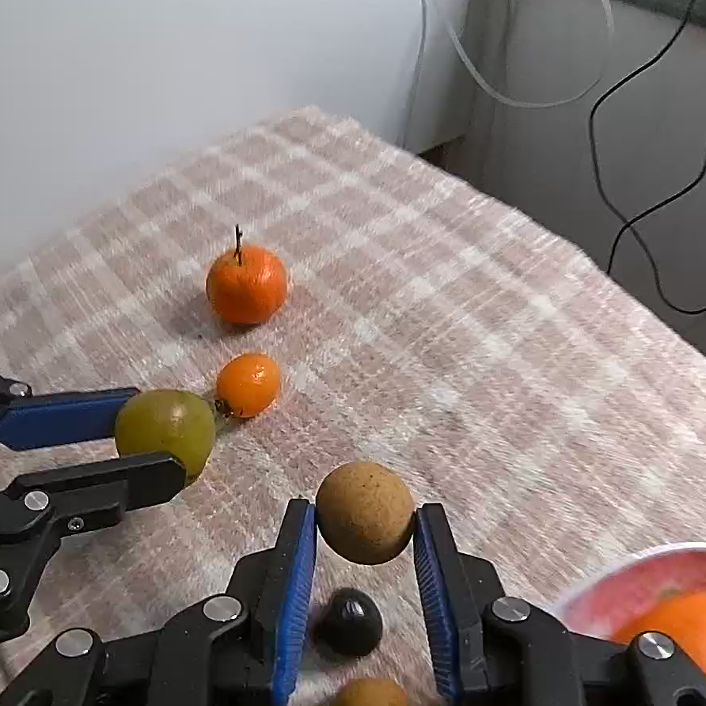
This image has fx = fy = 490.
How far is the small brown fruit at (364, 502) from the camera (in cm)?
12.5
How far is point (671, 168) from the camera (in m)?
0.363
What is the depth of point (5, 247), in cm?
25.9
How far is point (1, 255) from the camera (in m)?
0.260
